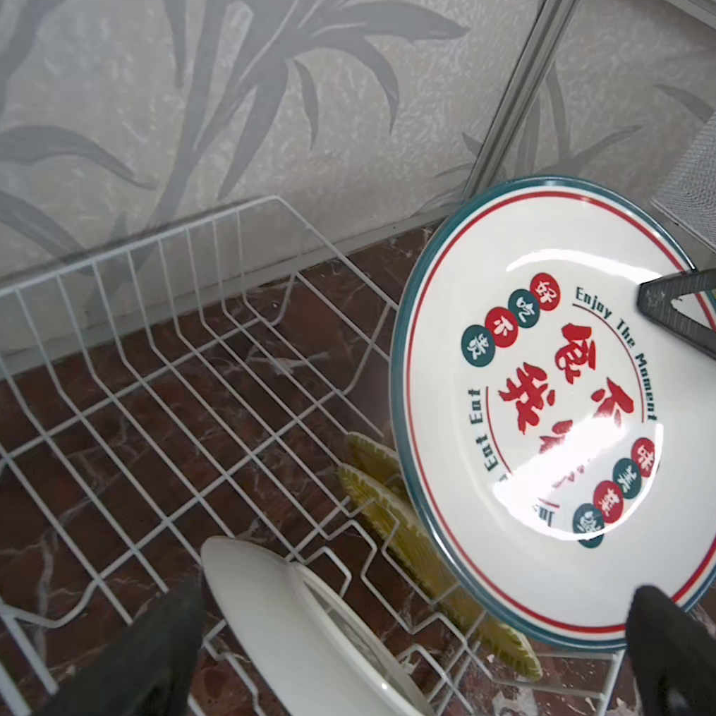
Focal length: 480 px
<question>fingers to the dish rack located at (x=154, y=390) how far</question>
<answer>41.2 centimeters</answer>
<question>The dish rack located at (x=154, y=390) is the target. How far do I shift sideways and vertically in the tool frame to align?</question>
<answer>left by 23.5 centimeters and down by 14.3 centimeters</answer>
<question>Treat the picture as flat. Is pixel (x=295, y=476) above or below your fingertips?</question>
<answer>above</answer>
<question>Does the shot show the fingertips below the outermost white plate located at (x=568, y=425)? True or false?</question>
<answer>true</answer>
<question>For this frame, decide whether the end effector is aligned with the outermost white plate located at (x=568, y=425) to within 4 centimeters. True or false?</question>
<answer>false</answer>
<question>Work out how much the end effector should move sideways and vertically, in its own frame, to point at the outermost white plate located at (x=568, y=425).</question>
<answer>right by 7.3 centimeters and down by 4.7 centimeters</answer>
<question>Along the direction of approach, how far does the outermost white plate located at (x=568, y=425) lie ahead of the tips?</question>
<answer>12.3 centimeters</answer>
